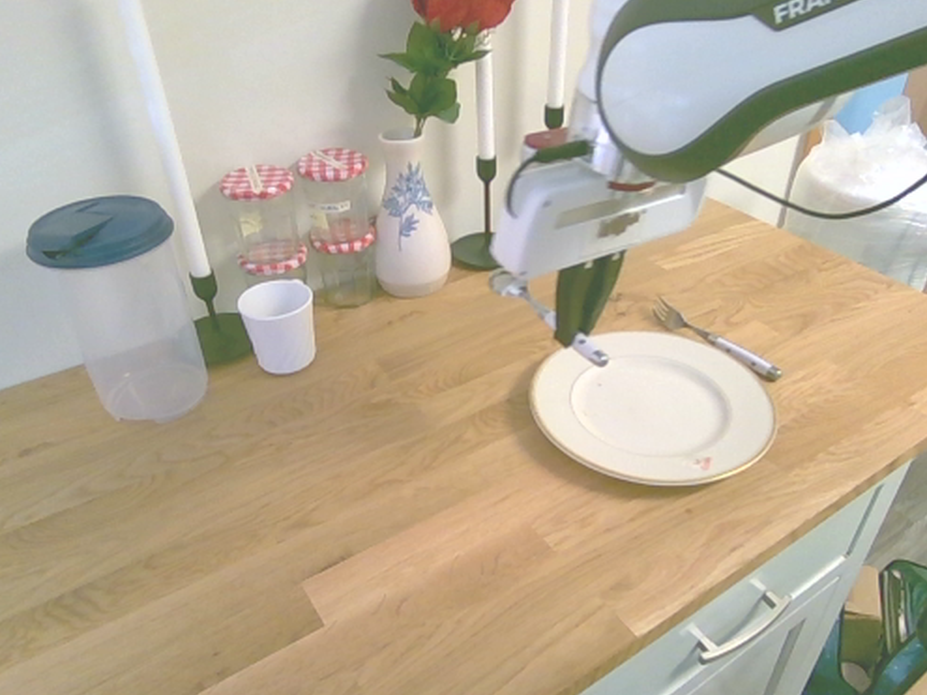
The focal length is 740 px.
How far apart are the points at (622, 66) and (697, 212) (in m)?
0.272
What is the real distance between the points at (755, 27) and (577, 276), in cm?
27.6
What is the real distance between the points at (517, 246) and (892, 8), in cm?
26.9
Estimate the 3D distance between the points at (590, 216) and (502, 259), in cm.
7.6
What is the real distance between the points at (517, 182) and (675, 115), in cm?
15.6
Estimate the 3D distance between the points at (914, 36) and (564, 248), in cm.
28.0
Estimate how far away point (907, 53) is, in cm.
30.3
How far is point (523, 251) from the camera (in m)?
0.527
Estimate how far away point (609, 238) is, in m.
0.576
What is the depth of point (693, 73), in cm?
35.1
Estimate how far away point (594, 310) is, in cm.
63.6
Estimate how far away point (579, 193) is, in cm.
52.4
